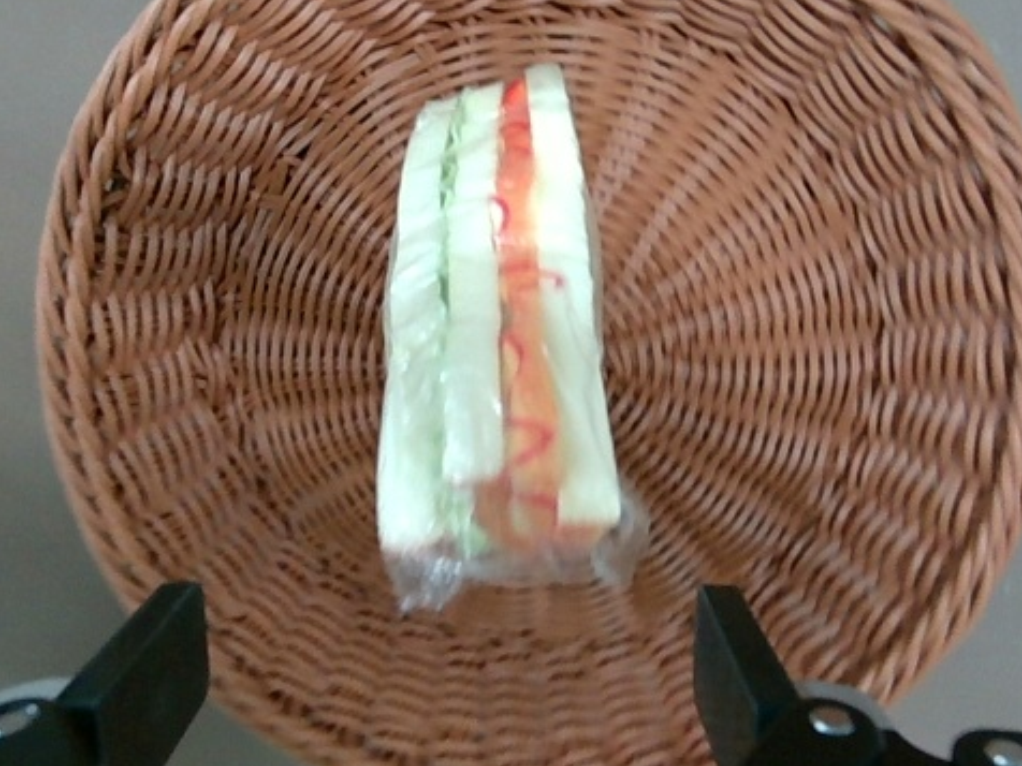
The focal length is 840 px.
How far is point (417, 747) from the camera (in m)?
0.269
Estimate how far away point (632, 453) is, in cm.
28.1
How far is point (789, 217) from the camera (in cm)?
26.4
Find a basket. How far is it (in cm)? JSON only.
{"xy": [836, 299], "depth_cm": 26.6}
